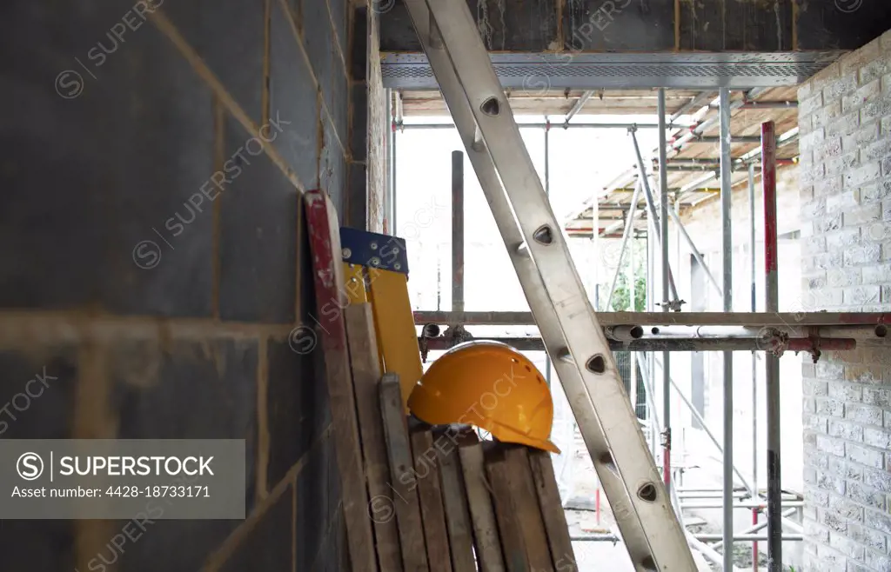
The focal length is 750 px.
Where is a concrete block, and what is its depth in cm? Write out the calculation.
Position in the image: (257, 236)
Endpoints: (238, 125), (260, 321)
Span in the image = √((260 - 238)² + (321 - 125)²) = 197 px
Actual span ≈ 23.7 cm
Depth = focal length × actual span / span in the image = 750 × 23.7 / 197 = 90.2 cm
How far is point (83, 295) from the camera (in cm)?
65.6
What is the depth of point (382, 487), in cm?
106.0
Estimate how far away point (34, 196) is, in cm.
62.6
